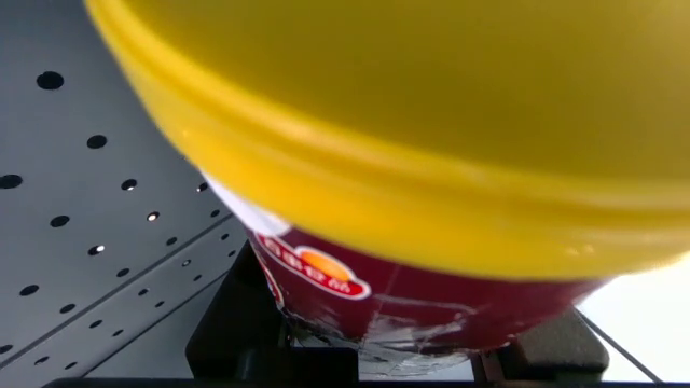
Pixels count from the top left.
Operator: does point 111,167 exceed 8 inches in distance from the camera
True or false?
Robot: False.
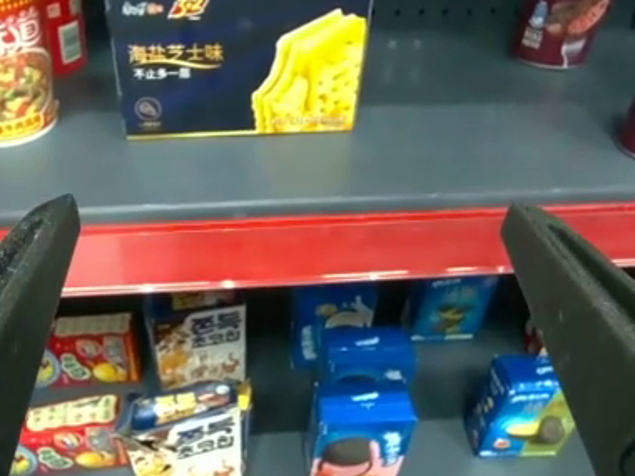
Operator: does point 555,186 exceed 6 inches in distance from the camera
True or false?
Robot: True.
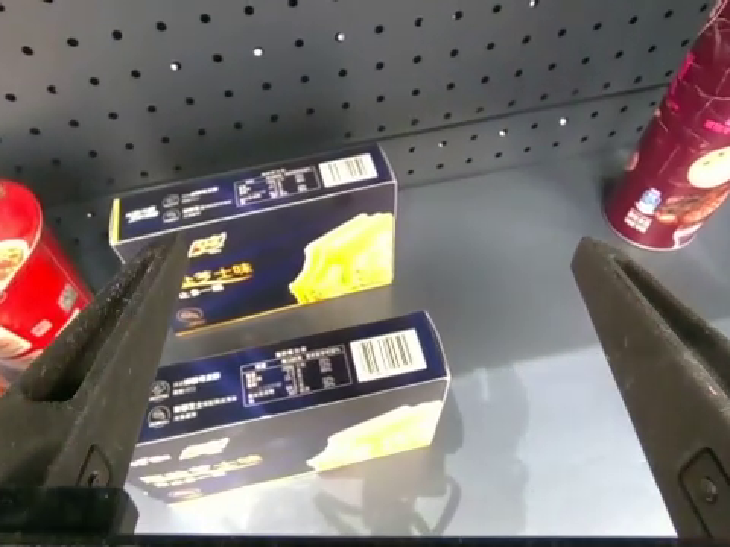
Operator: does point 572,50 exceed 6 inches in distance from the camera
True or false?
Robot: True.
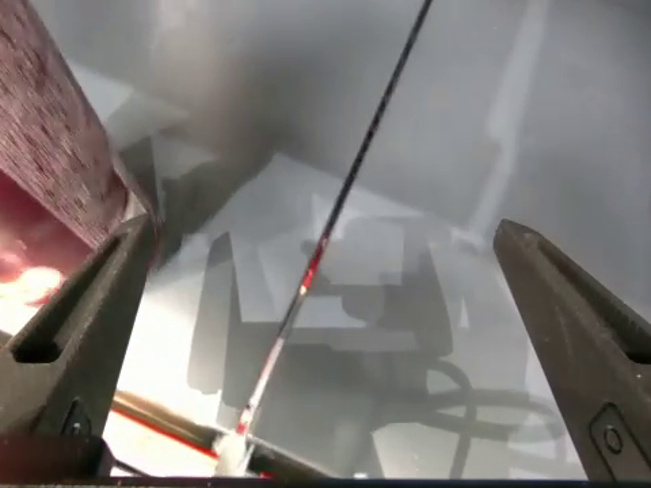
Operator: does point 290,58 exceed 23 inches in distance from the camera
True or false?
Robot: False.
